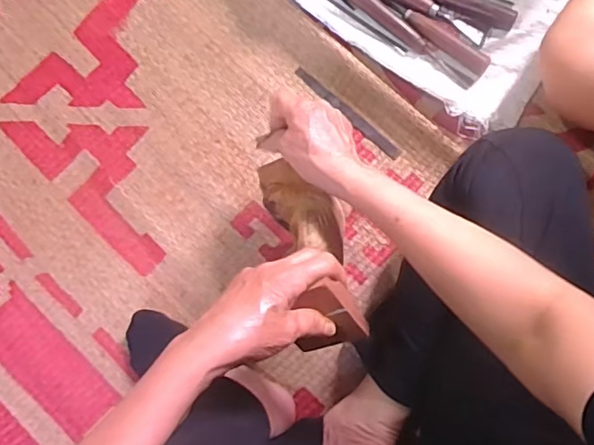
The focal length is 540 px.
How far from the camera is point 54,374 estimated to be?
0.657 meters

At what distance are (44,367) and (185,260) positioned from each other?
8.21 inches

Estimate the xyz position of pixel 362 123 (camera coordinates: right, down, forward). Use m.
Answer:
(0.080, -0.119, 0.637)

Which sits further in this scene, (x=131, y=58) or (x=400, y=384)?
(x=131, y=58)

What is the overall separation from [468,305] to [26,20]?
649 millimetres

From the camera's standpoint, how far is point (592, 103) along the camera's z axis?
48.8 cm

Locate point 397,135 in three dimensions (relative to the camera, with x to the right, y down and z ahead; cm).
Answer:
(12.0, -10.4, 62.7)

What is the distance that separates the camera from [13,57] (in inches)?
27.77

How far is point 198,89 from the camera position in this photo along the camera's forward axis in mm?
673

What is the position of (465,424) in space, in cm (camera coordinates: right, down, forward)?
(16.1, 19.2, 50.7)

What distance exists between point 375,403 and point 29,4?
0.651 meters

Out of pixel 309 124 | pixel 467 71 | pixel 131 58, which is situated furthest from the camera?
pixel 131 58

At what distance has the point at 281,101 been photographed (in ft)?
1.688

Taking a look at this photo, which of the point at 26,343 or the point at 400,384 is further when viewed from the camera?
the point at 26,343

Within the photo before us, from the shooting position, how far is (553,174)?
481 millimetres

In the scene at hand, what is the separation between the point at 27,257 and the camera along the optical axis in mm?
676

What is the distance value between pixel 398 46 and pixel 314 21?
10.4 centimetres

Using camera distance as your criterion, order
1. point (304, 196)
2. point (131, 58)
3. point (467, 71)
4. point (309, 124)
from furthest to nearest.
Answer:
1. point (131, 58)
2. point (467, 71)
3. point (304, 196)
4. point (309, 124)

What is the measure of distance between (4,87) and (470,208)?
23.54 inches

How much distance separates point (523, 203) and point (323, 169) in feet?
0.614

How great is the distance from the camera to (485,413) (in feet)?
1.624

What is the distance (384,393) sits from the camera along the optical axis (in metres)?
0.561

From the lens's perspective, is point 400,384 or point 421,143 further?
point 421,143
